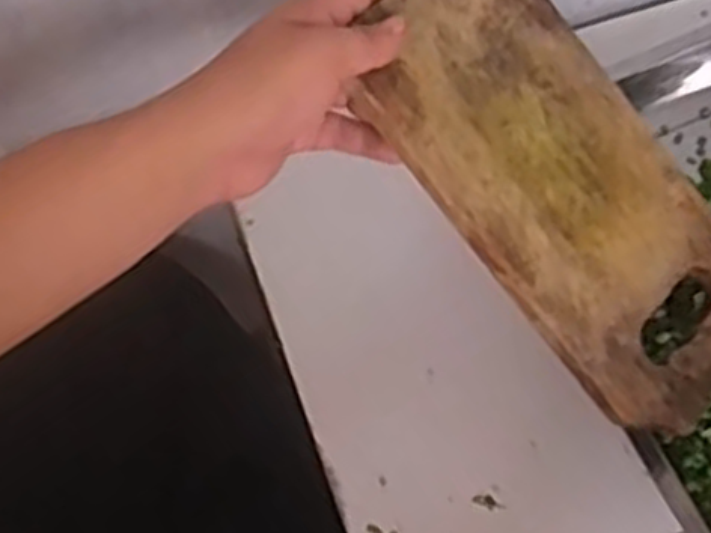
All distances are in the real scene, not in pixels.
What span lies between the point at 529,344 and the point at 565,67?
0.185 m

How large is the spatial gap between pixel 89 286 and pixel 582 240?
10.07 inches

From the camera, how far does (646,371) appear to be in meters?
0.565

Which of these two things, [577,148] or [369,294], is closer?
[577,148]

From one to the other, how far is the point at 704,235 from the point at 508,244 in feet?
0.459

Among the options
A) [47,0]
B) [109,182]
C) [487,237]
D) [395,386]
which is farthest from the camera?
[395,386]

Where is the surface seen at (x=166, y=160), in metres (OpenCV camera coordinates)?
(-0.085, -0.048, 0.490)

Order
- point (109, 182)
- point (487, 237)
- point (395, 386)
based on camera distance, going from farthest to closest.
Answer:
point (395, 386) > point (487, 237) > point (109, 182)

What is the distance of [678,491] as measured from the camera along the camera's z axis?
0.629m

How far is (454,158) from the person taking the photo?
55.1cm

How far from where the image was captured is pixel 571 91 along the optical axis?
0.600 m

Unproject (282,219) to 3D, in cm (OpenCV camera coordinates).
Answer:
(-4.9, -3.3, 73.4)

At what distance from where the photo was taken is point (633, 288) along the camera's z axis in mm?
577

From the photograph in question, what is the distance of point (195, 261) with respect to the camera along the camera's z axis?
89.3 cm

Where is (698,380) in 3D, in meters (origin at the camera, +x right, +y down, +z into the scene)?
(0.186, 0.062, 0.575)

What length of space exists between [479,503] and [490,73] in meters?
0.254

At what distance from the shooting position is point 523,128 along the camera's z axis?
57.9 centimetres

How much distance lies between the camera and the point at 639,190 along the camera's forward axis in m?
0.604

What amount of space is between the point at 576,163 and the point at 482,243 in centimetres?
8.3

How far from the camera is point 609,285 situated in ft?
1.877

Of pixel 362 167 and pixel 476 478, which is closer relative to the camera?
pixel 476 478

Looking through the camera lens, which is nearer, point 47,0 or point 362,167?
point 47,0

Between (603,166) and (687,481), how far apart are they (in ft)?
0.638
